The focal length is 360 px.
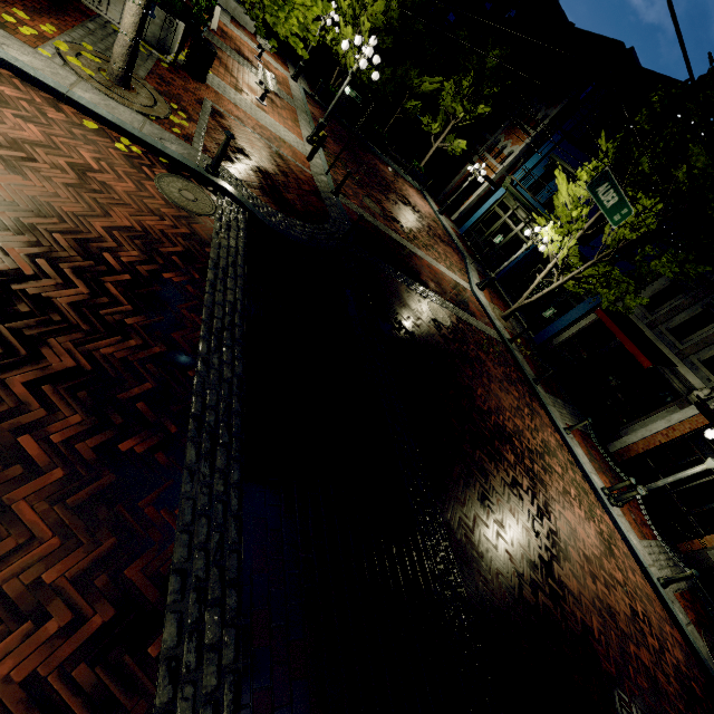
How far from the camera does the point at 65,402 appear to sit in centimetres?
312

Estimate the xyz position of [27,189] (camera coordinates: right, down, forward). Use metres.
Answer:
(-3.88, -1.98, 4.20)

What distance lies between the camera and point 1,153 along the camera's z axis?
4277 millimetres

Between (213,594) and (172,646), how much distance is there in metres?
0.41

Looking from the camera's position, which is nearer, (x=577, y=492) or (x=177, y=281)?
(x=177, y=281)

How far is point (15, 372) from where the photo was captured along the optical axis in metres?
3.02

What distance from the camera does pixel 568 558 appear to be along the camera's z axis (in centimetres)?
707

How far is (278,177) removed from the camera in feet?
29.9

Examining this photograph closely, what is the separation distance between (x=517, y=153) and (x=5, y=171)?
83.6ft

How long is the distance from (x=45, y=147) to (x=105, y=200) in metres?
0.98

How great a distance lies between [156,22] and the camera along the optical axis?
845cm

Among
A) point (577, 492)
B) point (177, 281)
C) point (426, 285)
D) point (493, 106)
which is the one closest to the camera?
point (177, 281)

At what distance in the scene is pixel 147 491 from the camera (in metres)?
3.11

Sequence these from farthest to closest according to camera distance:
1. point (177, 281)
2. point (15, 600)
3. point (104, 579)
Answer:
point (177, 281) → point (104, 579) → point (15, 600)

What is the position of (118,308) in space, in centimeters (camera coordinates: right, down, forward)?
(-268, -55, 402)

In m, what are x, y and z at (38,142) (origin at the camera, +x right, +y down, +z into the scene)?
(-4.26, -2.87, 4.77)

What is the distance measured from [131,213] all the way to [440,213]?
20.9 metres

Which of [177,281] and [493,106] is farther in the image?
[493,106]

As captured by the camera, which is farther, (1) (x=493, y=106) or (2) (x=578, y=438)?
(1) (x=493, y=106)

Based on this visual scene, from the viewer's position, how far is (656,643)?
7258 millimetres

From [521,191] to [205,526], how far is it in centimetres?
2418

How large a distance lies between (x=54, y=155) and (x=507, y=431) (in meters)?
9.98

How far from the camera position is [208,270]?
538cm
